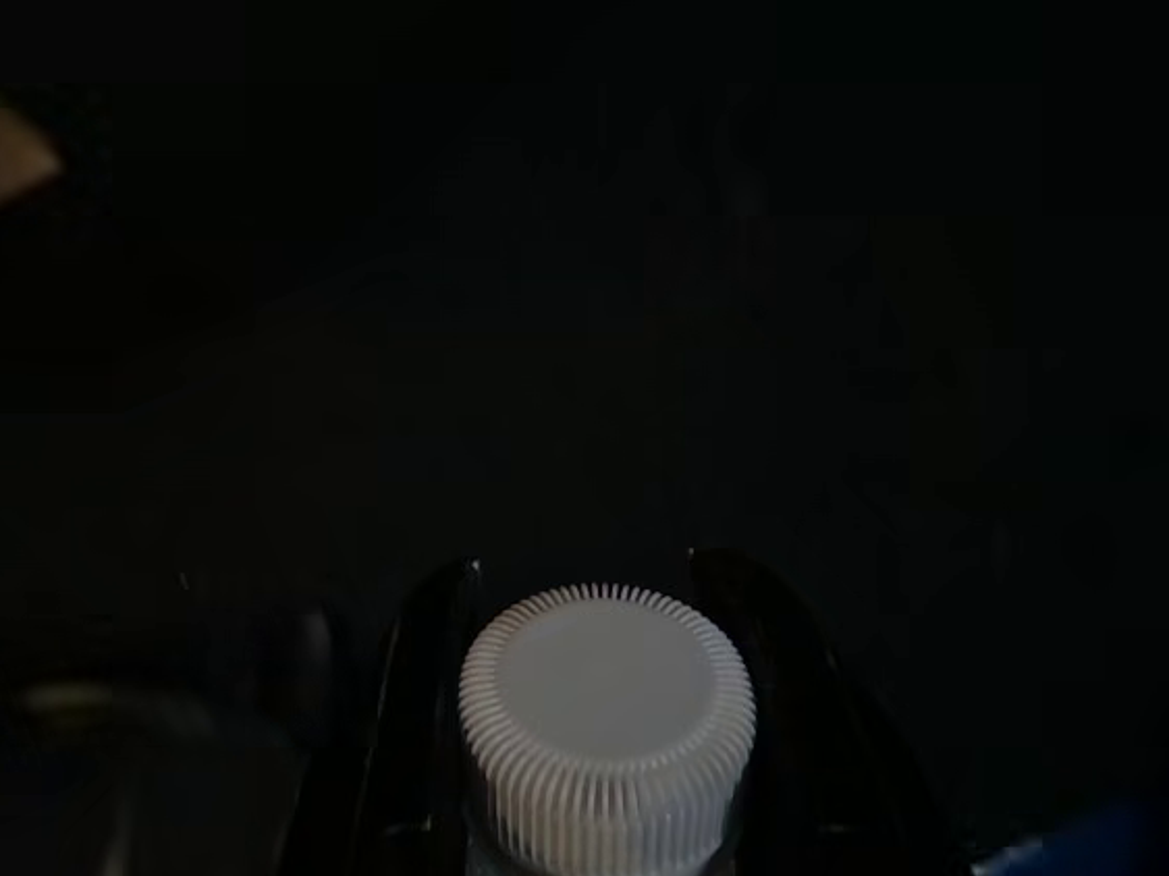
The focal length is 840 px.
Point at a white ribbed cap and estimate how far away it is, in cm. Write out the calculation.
Position in the image: (605, 696)
Edges: (468, 745), (752, 745)
Size in the image = 752 - 468 = 284 px
Real size ~ 2.5 cm
Depth = focal length * real size / size in the image = 840 * 2.5 / 284 = 7.4 cm
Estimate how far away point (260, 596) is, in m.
0.61
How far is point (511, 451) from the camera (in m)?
0.62
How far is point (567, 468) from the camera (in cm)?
61.8
